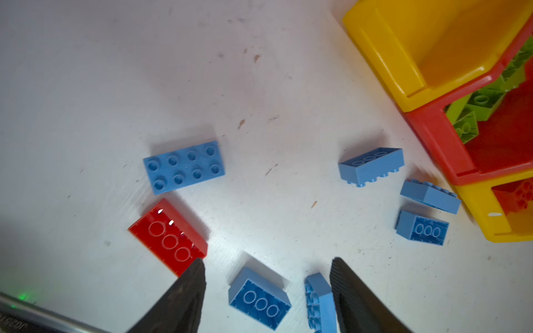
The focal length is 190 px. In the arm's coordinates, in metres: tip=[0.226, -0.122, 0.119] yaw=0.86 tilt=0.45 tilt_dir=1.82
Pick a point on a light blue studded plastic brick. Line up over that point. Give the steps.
Light blue studded plastic brick: pixel (382, 161)
Spot straight below the gripper: (238, 202)
Offset right in the picture ≈ 0.154 m
Offset up in the picture ≈ 0.042 m
Picture right, in the arm's axes = (cos(yaw), sin(yaw)) = (cos(0.86), sin(0.86)) = (0.652, 0.758)
Picture up, in the arm's axes = (-sin(yaw), cos(yaw)) = (-0.758, 0.652)
Move = offset right × picture right + offset up × picture up = 0.154 × (0.652, 0.758) + 0.042 × (-0.758, 0.652) = (0.069, 0.144) m
Target = tip + move = (0.226, -0.122) + (0.069, 0.144) = (0.295, 0.022) m
Distance to move = √(0.069² + 0.144²) = 0.160 m
Lined up before the move (within 0.02 m)? 0.160 ≥ 0.02, so no
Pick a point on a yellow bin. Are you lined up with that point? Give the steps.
Yellow bin: pixel (428, 44)
Spot straight below the gripper: (238, 202)
Offset right in the picture ≈ 0.241 m
Offset up in the picture ≈ 0.176 m
Picture right, in the arm's axes = (cos(yaw), sin(yaw)) = (cos(0.86), sin(0.86)) = (0.652, 0.758)
Picture up, in the arm's axes = (-sin(yaw), cos(yaw)) = (-0.758, 0.652)
Move = offset right × picture right + offset up × picture up = 0.241 × (0.652, 0.758) + 0.176 × (-0.758, 0.652) = (0.024, 0.297) m
Target = tip + move = (0.226, -0.122) + (0.024, 0.297) = (0.250, 0.175) m
Distance to move = √(0.024² + 0.297²) = 0.298 m
Lined up (within 0.02 m)? 0.298 ≥ 0.02, so no
